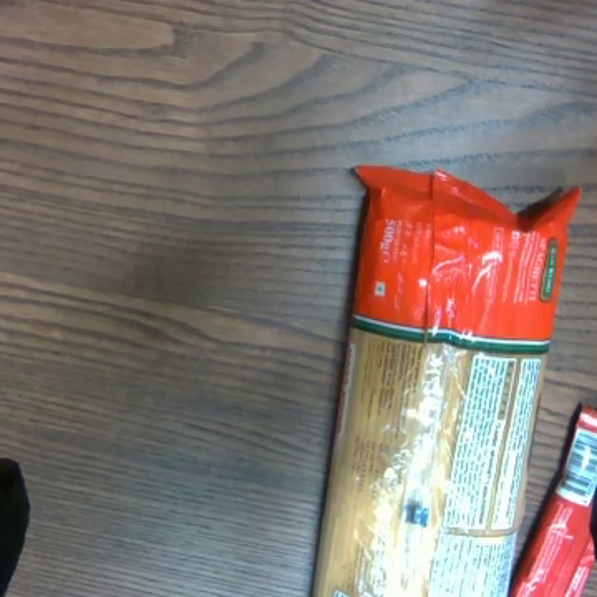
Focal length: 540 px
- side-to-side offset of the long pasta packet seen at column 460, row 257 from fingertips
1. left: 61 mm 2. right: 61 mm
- 2
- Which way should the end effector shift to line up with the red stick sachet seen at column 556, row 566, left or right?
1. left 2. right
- 2
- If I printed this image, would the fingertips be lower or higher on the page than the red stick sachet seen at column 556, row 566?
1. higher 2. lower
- 1
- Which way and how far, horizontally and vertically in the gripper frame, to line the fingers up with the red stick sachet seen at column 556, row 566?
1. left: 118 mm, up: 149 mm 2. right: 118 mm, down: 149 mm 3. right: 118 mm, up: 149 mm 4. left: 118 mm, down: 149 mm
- 2
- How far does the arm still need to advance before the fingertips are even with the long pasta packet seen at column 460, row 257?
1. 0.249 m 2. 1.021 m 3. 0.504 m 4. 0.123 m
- 4
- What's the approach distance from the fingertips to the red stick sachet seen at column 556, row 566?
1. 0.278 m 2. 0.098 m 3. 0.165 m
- 2
